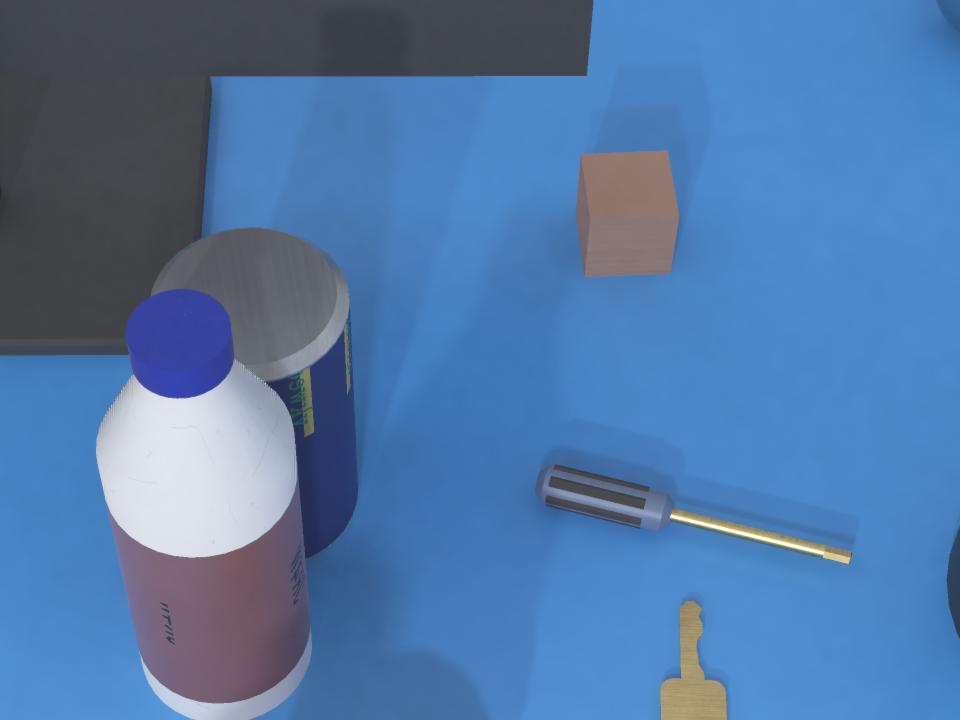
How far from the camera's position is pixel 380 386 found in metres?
0.81

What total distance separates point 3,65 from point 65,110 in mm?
84

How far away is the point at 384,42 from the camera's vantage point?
791mm

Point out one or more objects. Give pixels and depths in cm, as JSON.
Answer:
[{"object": "block", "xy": [626, 213], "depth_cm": 81.7}, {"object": "screwdriver", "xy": [652, 509], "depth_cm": 75.8}]

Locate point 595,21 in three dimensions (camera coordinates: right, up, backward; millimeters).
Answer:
(52, 154, -933)

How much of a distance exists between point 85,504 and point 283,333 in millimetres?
147

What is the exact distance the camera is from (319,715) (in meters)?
0.72

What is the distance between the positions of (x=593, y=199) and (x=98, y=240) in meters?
0.20

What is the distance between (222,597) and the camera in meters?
0.65

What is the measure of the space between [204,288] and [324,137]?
0.727ft

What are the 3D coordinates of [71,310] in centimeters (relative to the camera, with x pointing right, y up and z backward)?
(-16.1, 2.0, -81.3)

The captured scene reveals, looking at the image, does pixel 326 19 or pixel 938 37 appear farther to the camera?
pixel 938 37

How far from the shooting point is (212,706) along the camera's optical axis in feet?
2.32

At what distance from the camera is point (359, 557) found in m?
0.76

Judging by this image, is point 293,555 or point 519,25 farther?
point 519,25

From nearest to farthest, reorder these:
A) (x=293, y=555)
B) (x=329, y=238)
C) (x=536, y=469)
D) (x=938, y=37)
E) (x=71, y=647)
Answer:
(x=293, y=555), (x=71, y=647), (x=536, y=469), (x=329, y=238), (x=938, y=37)

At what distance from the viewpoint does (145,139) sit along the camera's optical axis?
2.853 ft

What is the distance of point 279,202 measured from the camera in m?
0.86
